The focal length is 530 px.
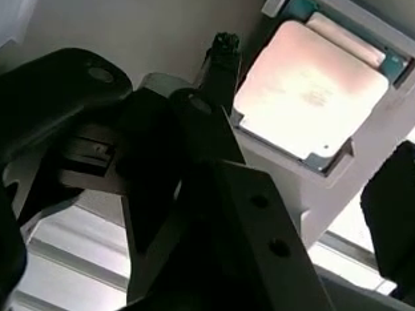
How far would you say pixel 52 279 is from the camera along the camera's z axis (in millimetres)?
276

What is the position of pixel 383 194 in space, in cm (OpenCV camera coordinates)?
(4.9, 1.1, 14.2)

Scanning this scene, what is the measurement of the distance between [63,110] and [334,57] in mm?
102

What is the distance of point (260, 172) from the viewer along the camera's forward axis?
0.094m

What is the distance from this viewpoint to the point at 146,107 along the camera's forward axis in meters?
0.113

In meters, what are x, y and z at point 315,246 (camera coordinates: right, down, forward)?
(0.051, 0.043, 0.243)

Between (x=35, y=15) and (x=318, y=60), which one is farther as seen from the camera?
(x=35, y=15)

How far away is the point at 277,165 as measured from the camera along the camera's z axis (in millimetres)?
211

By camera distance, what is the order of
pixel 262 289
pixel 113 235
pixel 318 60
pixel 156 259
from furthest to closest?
pixel 113 235
pixel 318 60
pixel 156 259
pixel 262 289

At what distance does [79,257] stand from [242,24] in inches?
5.76

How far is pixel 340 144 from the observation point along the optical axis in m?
0.187

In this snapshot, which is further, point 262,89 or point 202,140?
point 262,89

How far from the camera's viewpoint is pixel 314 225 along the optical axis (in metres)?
0.227

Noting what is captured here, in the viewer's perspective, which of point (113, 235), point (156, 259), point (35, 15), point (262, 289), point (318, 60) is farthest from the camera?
point (113, 235)

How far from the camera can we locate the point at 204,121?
0.107 meters

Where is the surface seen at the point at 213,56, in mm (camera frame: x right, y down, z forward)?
(2, -26, 140)

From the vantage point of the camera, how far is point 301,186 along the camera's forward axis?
0.216 metres

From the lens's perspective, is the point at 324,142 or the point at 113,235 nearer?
the point at 324,142

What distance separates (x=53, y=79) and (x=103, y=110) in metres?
0.011

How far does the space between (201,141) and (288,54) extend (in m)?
0.082

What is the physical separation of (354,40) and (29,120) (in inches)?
4.45

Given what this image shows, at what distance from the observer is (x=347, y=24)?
0.550 feet

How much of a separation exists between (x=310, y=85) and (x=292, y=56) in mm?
12
